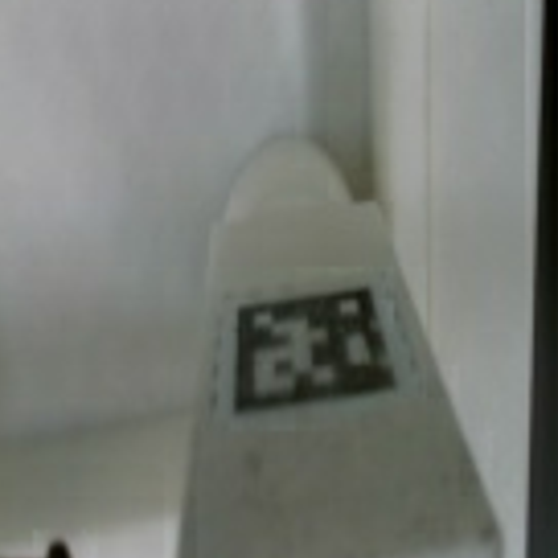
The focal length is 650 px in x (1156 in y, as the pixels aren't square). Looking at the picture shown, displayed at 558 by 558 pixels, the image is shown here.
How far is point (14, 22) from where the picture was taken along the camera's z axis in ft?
0.447

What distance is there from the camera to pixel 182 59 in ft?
0.454

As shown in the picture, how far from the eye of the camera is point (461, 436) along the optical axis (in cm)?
7.2

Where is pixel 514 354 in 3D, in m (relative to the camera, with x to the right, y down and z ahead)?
(0.046, 0.008, 0.126)

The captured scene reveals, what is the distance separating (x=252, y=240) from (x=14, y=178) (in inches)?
2.40

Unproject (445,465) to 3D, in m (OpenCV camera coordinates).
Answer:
(0.018, 0.011, 0.069)

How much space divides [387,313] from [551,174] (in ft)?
0.255

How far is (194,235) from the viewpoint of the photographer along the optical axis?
145 millimetres

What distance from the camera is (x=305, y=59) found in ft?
0.456

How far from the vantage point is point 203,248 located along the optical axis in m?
0.146

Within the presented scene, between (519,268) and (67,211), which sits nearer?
(519,268)

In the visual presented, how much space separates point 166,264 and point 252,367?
2.57 inches

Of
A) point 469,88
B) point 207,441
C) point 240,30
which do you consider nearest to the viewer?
point 207,441

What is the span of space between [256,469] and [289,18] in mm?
79

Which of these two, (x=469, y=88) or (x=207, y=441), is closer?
(x=207, y=441)

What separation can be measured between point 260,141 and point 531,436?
8.1cm

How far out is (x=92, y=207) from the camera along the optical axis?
0.144 m

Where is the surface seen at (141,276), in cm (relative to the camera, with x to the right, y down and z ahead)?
(-3.1, 0.0, 14.7)

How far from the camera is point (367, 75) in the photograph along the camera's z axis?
0.140 meters

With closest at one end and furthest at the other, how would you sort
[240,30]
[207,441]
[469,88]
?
[207,441] < [469,88] < [240,30]

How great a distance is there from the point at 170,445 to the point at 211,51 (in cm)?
4.9

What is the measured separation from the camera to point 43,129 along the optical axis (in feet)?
0.460

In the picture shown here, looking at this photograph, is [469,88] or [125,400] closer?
[469,88]
